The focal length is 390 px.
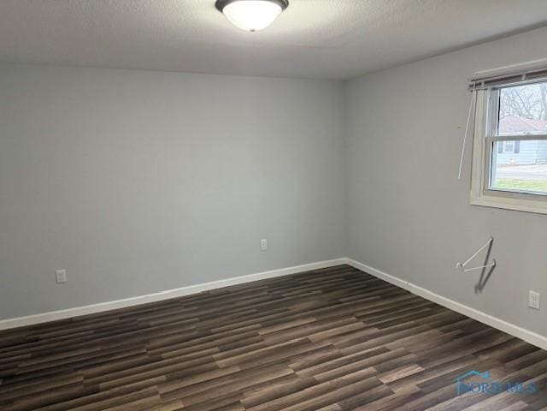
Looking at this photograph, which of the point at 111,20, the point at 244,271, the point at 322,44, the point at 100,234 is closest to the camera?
the point at 111,20

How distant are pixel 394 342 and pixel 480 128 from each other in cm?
182

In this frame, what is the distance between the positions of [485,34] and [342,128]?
6.81 ft

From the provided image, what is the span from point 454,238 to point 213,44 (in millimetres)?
2587

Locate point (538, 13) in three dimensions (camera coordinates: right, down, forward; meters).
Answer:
(1.60, -1.15, 2.37)

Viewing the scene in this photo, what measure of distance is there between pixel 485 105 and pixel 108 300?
12.3 feet

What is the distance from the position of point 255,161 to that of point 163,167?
984 millimetres

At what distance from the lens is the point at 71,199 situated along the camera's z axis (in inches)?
141

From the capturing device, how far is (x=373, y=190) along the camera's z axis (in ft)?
14.5

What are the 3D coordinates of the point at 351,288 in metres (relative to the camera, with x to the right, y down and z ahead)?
(0.83, 0.87, 4.16)

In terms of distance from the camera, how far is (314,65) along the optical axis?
12.1 feet

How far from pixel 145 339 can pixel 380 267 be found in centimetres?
259

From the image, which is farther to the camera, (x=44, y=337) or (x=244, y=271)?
(x=244, y=271)

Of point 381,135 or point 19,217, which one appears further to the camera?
point 381,135

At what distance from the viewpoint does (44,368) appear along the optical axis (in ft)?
9.25

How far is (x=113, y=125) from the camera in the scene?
367 cm

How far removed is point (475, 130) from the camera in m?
3.21

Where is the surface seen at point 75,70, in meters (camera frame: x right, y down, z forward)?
(-1.75, -1.19, 3.49)

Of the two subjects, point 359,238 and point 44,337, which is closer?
point 44,337

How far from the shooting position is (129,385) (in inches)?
101

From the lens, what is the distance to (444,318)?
3.39 m

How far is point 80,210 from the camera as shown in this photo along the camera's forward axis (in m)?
3.62

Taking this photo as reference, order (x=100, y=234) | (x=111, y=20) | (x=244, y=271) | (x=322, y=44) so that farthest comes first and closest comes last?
(x=244, y=271), (x=100, y=234), (x=322, y=44), (x=111, y=20)
